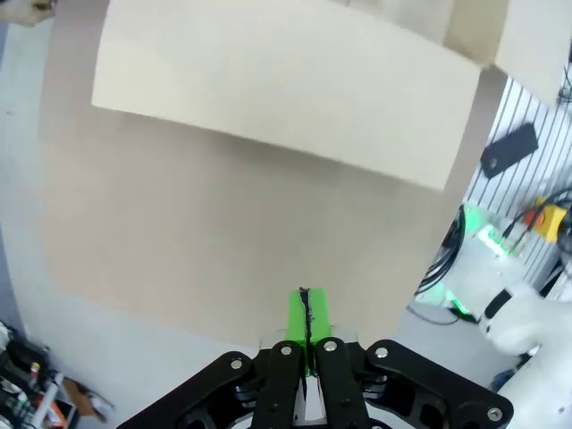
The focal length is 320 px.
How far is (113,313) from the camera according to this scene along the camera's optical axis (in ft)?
5.145

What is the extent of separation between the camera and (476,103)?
348mm

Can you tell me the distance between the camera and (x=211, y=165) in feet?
1.245

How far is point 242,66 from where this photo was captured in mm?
233

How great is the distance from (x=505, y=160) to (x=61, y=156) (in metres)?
0.745

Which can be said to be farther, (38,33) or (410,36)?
(38,33)

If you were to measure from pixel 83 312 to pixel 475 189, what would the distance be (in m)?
1.943

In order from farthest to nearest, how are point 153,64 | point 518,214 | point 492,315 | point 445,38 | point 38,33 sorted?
point 38,33
point 518,214
point 492,315
point 445,38
point 153,64

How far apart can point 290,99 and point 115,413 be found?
9.261ft

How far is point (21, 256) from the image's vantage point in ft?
4.703

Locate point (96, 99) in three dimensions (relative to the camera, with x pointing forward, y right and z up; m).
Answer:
(0.231, -0.161, 0.101)

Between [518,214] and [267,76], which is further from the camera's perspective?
[518,214]

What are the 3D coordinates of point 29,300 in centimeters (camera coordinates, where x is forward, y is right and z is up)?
(156.2, -163.7, -52.9)

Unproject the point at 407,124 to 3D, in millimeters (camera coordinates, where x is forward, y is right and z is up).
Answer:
(254, 104, 80)

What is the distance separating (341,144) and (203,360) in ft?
5.831

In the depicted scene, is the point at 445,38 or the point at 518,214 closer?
the point at 445,38

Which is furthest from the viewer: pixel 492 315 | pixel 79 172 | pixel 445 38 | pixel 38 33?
pixel 38 33

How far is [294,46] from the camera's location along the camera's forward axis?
230 millimetres

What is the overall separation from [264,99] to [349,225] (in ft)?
0.743

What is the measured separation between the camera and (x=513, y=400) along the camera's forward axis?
321mm

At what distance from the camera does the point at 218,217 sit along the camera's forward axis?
0.408 metres

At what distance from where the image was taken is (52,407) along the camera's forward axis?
1.649 metres

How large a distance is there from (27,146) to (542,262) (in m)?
2.037
